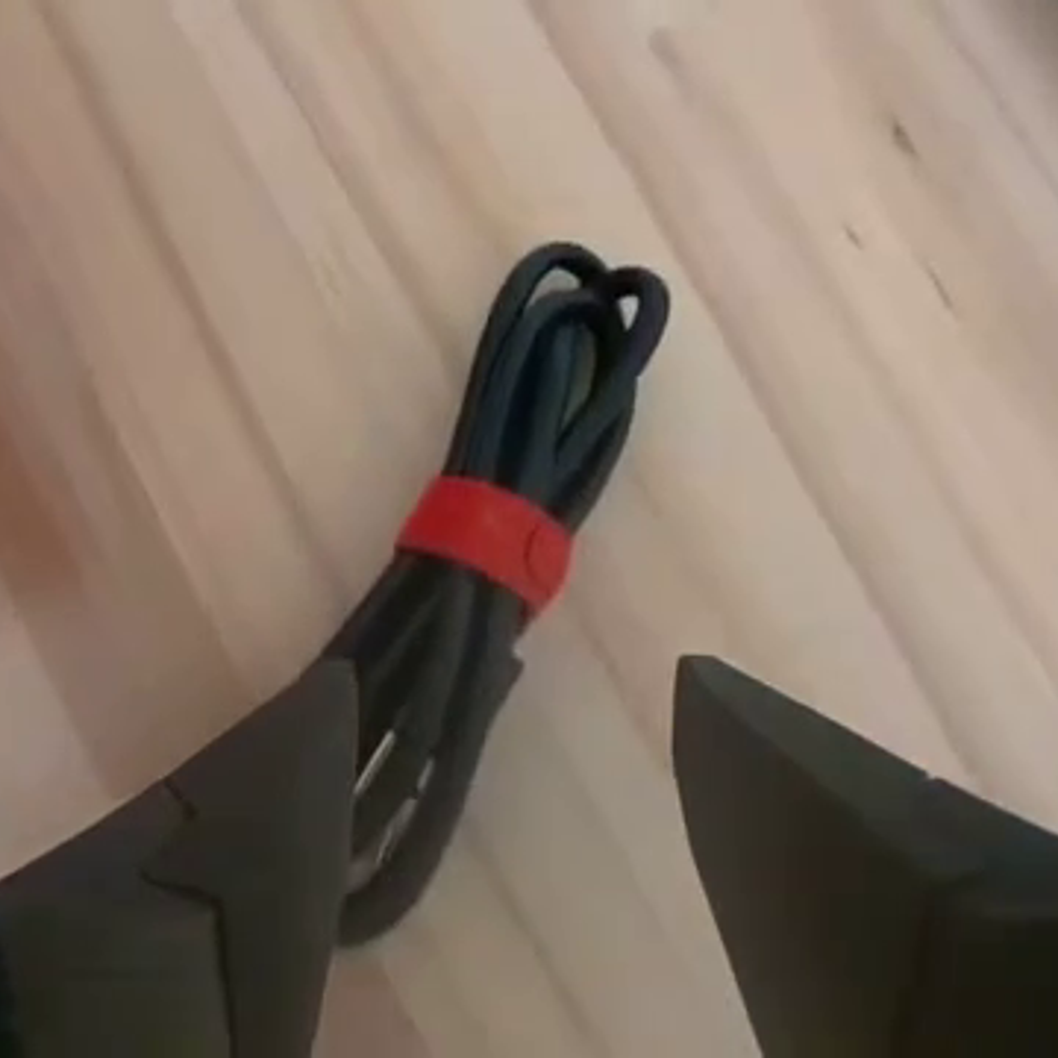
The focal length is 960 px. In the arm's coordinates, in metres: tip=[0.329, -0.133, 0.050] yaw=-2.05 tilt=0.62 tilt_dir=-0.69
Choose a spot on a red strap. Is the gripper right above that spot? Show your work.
Red strap: at (477, 527)
Going straight down, the gripper lands at: (463, 716)
Gap right in the picture ≈ 0.002 m
Gap up in the picture ≈ 0.028 m
Picture right, in the arm's axes = (cos(yaw), sin(yaw)) = (cos(-2.05), sin(-2.05)) = (-0.461, -0.887)
Picture up, in the arm's axes = (-sin(yaw), cos(yaw)) = (0.887, -0.461)
Move = gap right × picture right + gap up × picture up = 0.002 × (-0.461, -0.887) + 0.028 × (0.887, -0.461) = (0.024, -0.015) m
Target = tip + move = (0.329, -0.133) + (0.024, -0.015) = (0.353, -0.148) m
Distance to move = √(0.024² + (-0.015)²) = 0.028 m
Lined up (within 0.02 m)? 0.028 ≥ 0.02, so no
